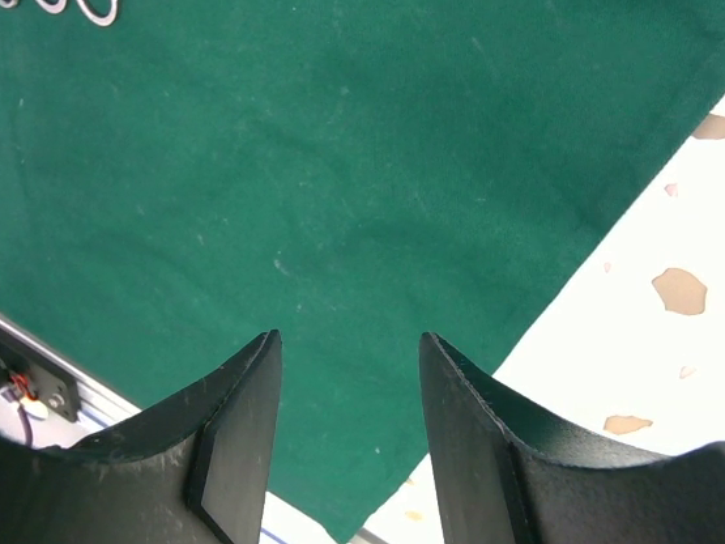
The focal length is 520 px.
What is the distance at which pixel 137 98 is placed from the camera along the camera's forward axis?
0.239m

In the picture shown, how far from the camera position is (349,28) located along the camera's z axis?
0.587 ft

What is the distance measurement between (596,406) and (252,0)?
0.704 ft

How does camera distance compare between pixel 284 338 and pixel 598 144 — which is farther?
pixel 284 338

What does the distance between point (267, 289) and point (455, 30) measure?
6.19 inches

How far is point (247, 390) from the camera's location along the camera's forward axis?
10.1 cm

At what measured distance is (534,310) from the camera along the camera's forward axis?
20.5cm

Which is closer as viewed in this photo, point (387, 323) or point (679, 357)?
point (679, 357)

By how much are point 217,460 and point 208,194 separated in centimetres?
19.2

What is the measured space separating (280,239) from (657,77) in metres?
0.163

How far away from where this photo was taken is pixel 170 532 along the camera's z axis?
6.0cm

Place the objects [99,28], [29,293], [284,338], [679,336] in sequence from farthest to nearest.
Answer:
[29,293]
[284,338]
[99,28]
[679,336]

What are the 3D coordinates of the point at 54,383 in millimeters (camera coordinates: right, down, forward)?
(-279, 101, 454)

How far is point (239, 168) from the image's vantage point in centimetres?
23.3

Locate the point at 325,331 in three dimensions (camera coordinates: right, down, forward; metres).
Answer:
(-0.019, 0.031, 0.267)

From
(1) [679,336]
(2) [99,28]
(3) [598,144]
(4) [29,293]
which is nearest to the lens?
(3) [598,144]

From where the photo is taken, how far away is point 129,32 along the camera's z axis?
22.1cm

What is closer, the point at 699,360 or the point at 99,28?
the point at 699,360

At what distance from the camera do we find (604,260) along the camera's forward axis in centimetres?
18.6

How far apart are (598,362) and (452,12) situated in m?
0.145

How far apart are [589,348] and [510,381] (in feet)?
0.134

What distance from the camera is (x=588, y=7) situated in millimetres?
146

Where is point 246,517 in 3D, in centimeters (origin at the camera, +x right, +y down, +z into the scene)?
(-2.3, 4.9, 10.1)
